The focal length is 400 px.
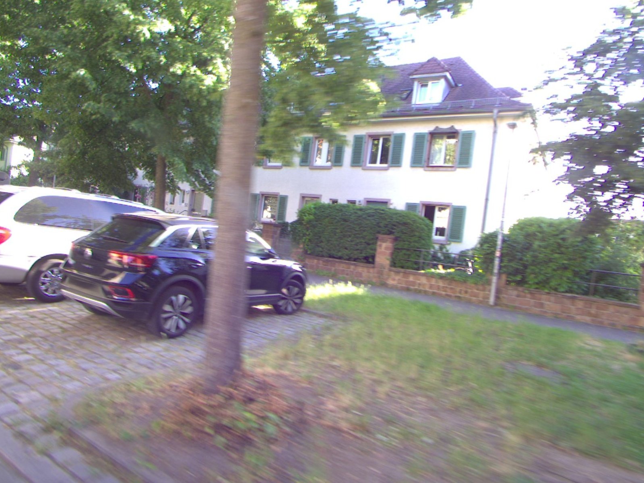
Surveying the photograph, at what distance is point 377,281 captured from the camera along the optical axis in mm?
12513

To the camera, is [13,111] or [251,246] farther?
[13,111]

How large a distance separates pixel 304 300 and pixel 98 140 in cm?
954

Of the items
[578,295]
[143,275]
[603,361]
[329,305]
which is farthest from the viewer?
[578,295]

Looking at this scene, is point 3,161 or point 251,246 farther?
point 3,161

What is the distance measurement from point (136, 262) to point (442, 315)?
5.61 m

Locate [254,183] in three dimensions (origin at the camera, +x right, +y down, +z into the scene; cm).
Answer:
(-48, -40, 290)

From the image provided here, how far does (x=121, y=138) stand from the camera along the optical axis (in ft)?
44.7

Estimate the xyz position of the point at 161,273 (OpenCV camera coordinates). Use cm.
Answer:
(-196, 38, 489)

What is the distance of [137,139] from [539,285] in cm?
1353

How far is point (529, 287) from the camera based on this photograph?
10.3 metres

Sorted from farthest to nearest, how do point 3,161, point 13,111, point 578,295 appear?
point 3,161 → point 13,111 → point 578,295

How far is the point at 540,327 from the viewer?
7.51 meters

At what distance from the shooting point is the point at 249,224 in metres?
2.87

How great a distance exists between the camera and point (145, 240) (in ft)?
16.3

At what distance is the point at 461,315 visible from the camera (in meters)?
8.09

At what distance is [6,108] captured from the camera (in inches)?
621

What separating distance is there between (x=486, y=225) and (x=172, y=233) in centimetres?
1240

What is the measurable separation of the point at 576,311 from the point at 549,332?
141 inches

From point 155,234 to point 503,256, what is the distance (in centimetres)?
882

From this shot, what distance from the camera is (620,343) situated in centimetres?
692

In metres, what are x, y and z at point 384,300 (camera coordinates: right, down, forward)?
(1.38, 1.25, 8.65)
